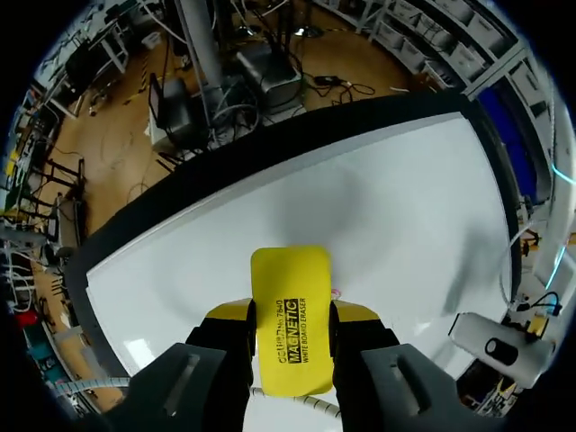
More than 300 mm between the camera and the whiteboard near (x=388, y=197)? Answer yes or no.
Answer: No
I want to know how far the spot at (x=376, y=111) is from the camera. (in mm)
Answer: Around 237 mm
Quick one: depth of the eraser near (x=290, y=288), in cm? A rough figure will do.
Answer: Around 10 cm
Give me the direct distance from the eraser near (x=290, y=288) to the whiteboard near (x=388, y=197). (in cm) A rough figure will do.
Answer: Around 18 cm
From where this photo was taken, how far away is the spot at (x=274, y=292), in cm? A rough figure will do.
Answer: Around 10 cm
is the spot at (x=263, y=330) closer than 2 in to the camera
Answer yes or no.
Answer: No
